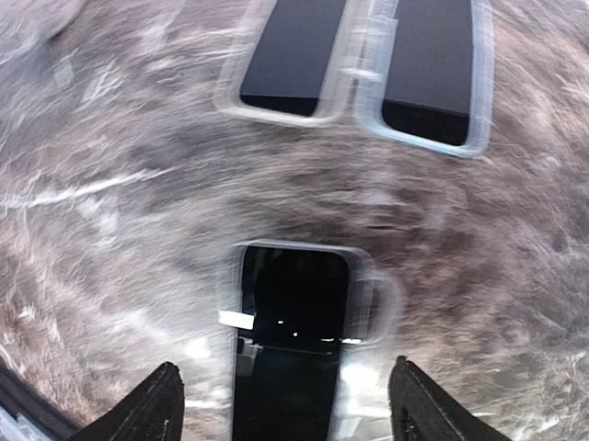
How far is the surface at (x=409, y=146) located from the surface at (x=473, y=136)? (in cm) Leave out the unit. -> 4.2
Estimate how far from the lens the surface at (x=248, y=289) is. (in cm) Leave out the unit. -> 18.4
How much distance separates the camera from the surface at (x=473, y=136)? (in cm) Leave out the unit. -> 16.5
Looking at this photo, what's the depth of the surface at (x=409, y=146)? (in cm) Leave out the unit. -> 18.3
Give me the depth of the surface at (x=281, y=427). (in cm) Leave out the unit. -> 17.3
